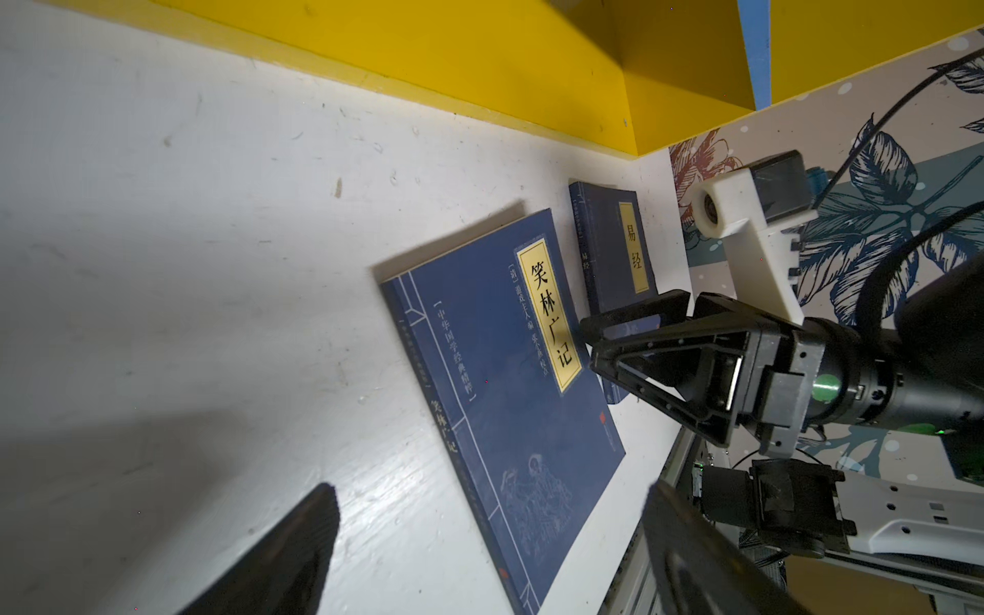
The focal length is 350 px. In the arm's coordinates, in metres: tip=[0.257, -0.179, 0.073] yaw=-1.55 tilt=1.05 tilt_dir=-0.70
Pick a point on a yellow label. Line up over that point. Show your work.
Yellow label: pixel (534, 259)
Going straight down, the gripper lands at: (362, 468)
Gap right in the picture ≈ 0.095 m
Gap up in the picture ≈ 0.102 m
Picture right, in the arm's axes = (cos(yaw), sin(yaw)) = (cos(-1.55), sin(-1.55)) = (0.021, -1.000)
Picture up, in the arm's axes = (-sin(yaw), cos(yaw)) = (1.000, 0.021)
Move = gap right × picture right + gap up × picture up = 0.095 × (0.021, -1.000) + 0.102 × (1.000, 0.021) = (0.104, -0.093) m
Goal = tip + move = (0.257, -0.179) + (0.104, -0.093) = (0.361, -0.272) m
Length of the move = √(0.104² + (-0.093)²) = 0.140 m
Lined up to begin with (within 0.02 m)? 0.140 ≥ 0.02, so no
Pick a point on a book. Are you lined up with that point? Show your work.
Book: pixel (483, 306)
Going straight down, the gripper lands at: (362, 468)
Gap right in the picture ≈ 0.052 m
Gap up in the picture ≈ 0.067 m
Picture right, in the arm's axes = (cos(yaw), sin(yaw)) = (cos(-1.55), sin(-1.55)) = (0.021, -1.000)
Picture up, in the arm's axes = (-sin(yaw), cos(yaw)) = (1.000, 0.021)
Move = gap right × picture right + gap up × picture up = 0.052 × (0.021, -1.000) + 0.067 × (1.000, 0.021) = (0.068, -0.051) m
Goal = tip + move = (0.257, -0.179) + (0.068, -0.051) = (0.325, -0.230) m
Length of the move = √(0.068² + (-0.051)²) = 0.085 m
Lined up (within 0.02 m)? 0.085 ≥ 0.02, so no
